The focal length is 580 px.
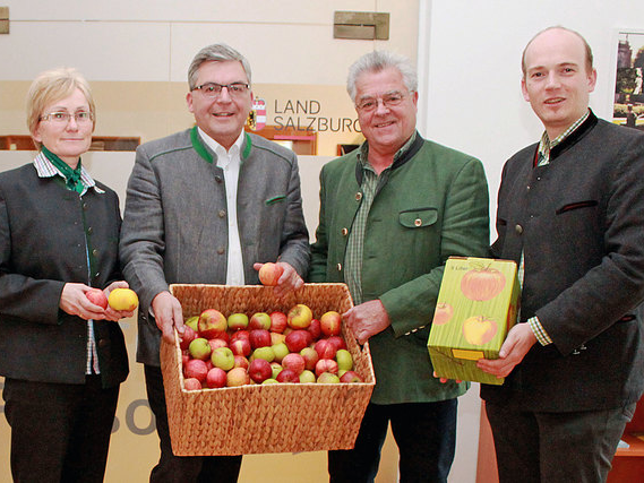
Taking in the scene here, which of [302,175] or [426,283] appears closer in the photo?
[426,283]

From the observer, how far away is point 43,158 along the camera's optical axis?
188 cm

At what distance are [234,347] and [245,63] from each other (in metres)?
0.93

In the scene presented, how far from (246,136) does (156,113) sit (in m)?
1.05

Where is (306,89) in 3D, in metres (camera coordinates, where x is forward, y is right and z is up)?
(2.88, -0.08, 0.75)

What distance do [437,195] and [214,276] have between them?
2.49 ft

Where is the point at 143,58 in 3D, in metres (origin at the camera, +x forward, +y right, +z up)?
(2.84, -0.87, 0.90)

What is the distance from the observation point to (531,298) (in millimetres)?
1593

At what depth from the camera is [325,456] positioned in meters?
3.01

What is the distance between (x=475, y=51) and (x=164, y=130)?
1544mm

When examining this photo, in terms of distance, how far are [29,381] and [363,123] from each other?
1315 millimetres

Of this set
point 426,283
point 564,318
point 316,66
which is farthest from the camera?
point 316,66

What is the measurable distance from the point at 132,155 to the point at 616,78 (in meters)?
2.33

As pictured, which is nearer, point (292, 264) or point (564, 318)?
point (564, 318)

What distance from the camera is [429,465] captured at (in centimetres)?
183

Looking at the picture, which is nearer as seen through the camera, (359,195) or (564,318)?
(564,318)

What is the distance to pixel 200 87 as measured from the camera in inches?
74.1

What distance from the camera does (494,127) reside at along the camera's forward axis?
276cm

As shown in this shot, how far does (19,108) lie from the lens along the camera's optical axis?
9.41 ft

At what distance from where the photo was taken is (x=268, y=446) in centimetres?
157

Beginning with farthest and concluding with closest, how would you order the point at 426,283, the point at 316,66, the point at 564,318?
the point at 316,66, the point at 426,283, the point at 564,318

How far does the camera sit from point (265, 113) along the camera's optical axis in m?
2.90

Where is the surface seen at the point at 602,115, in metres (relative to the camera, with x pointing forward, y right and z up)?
(2.76, 1.32, 0.59)
